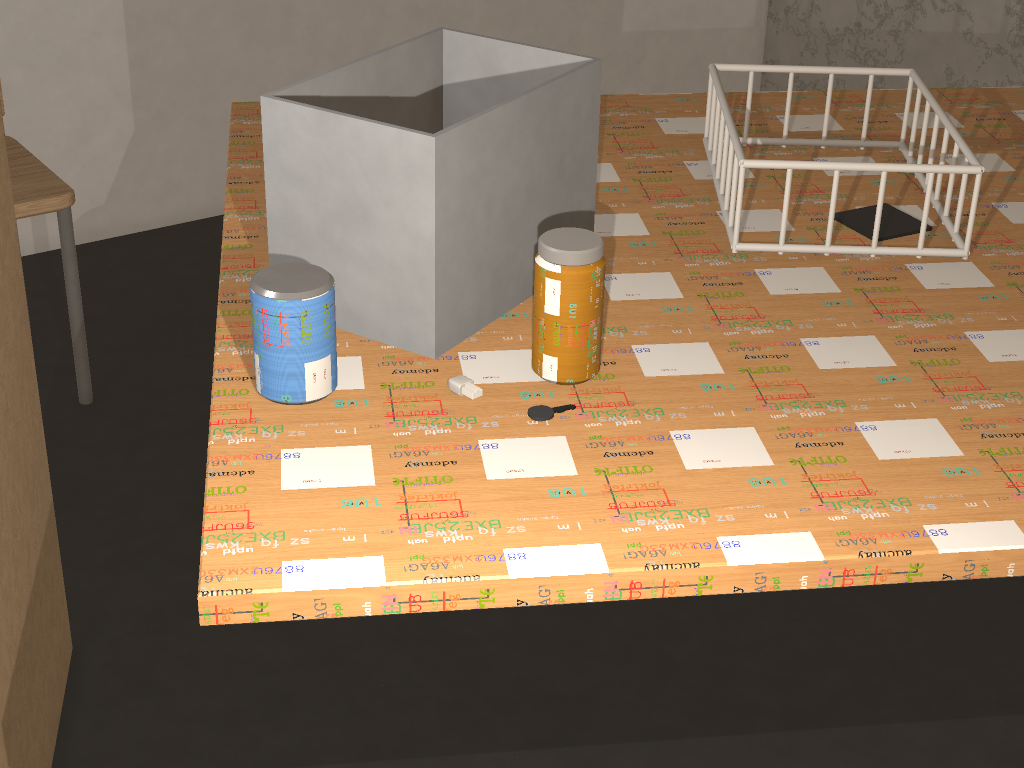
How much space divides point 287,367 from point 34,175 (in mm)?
1962

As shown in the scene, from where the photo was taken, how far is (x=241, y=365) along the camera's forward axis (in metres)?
1.489

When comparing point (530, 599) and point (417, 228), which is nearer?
point (530, 599)

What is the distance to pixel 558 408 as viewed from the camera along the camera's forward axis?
1.422 metres

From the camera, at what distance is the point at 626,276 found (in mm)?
1689

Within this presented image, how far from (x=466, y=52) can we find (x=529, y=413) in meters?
0.490

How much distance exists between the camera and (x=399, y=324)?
4.974 feet

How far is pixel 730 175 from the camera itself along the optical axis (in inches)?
71.50

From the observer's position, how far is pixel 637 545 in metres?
1.236

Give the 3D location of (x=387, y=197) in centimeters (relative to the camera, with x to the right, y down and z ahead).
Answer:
(-11.4, -17.1, 146.3)

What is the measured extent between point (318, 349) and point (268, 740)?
1152 mm

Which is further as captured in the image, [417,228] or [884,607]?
[884,607]

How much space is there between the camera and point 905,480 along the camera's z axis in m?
1.332

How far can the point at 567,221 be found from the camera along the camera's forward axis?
1.662 metres

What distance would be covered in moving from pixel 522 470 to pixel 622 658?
4.315ft

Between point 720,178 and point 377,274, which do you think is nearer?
point 377,274

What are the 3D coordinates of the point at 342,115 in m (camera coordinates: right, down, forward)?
(-0.155, -0.245, 1.454)
